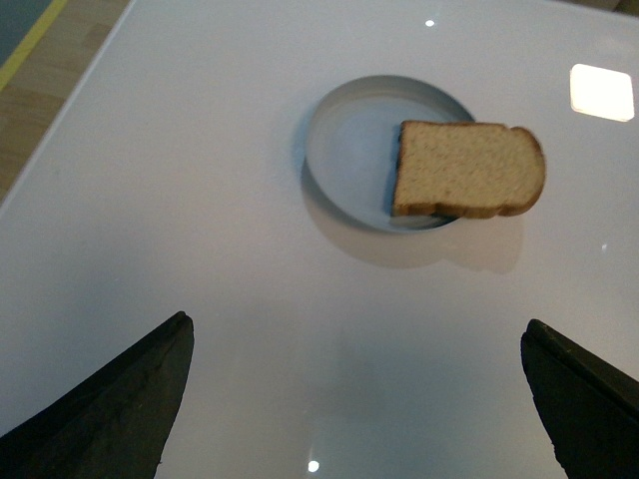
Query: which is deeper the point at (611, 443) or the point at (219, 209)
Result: It's the point at (219, 209).
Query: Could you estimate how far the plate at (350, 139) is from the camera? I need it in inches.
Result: Looks like 17.1 inches.
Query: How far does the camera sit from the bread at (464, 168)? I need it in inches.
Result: The bread at (464, 168) sits about 15.1 inches away.
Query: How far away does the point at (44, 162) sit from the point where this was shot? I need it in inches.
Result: It's 16.0 inches away.
